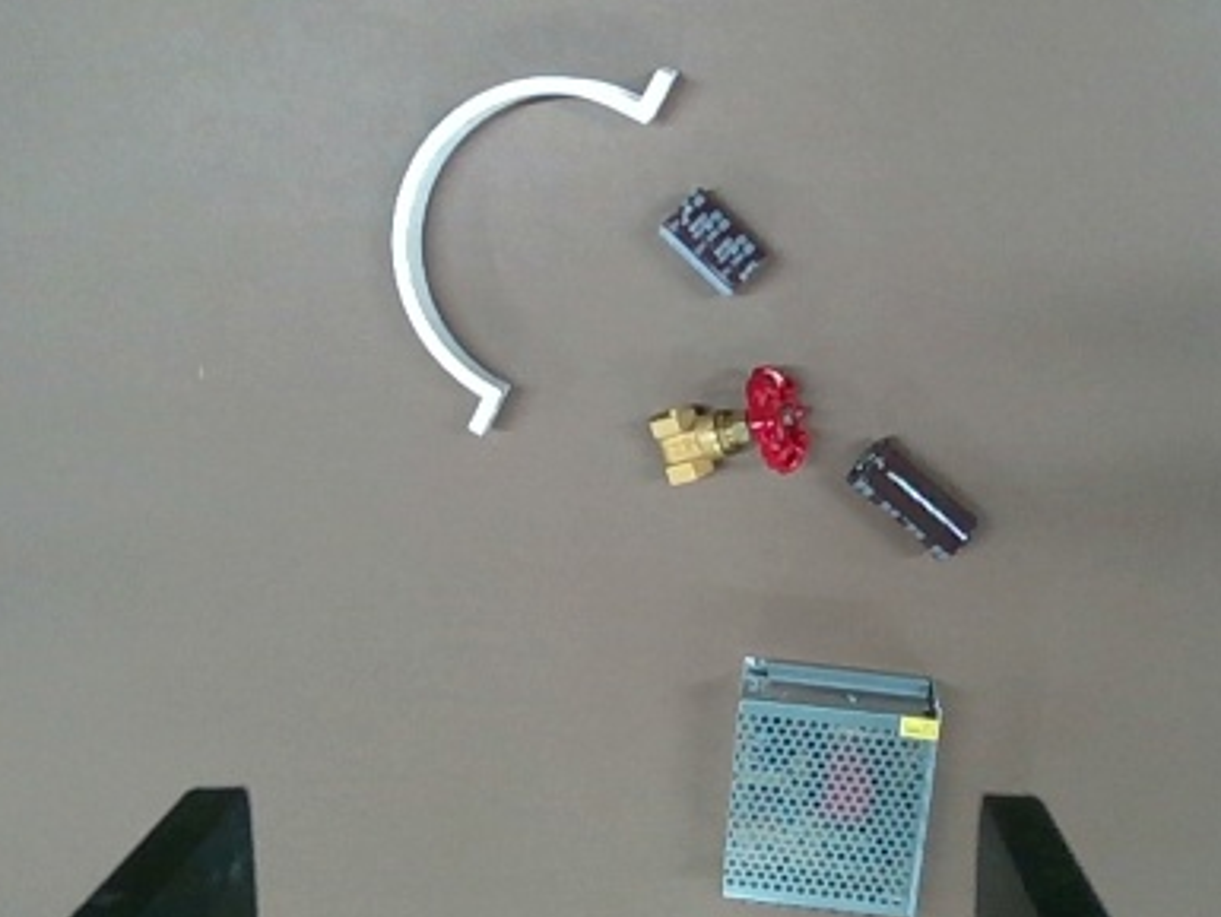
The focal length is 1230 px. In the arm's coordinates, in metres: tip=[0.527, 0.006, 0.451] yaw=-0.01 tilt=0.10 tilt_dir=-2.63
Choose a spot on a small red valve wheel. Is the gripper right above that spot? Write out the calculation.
Small red valve wheel: at (778, 417)
Going straight down, the gripper lands at: (750, 406)
Offset right in the picture ≈ 0.013 m
Offset up in the picture ≈ -0.005 m
Picture right, in the arm's axes = (cos(yaw), sin(yaw)) = (cos(-0.01), sin(-0.01)) = (1.000, -0.010)
Picture up, in the arm's axes = (-sin(yaw), cos(yaw)) = (0.010, 1.000)
Move = offset right × picture right + offset up × picture up = 0.013 × (1.000, -0.010) + (-0.005) × (0.010, 1.000) = (0.013, -0.005) m
Target = tip + move = (0.527, 0.006) + (0.013, -0.005) = (0.540, 0.001) m
Distance to move = √(0.013² + (-0.005)²) = 0.014 m
Lined up (within 0.02 m)? 0.014 < 0.02, so yes
